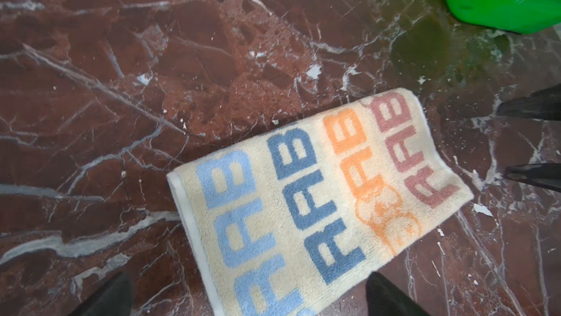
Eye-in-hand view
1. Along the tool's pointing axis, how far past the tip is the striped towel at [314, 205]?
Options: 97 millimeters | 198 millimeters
97 millimeters
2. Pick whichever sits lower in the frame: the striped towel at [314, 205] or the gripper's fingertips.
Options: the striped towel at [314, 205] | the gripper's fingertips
the gripper's fingertips
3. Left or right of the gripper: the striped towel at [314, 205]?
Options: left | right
right
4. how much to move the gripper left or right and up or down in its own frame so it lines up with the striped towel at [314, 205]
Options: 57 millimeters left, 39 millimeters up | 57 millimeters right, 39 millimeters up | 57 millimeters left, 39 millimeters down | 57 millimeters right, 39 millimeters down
57 millimeters right, 39 millimeters down
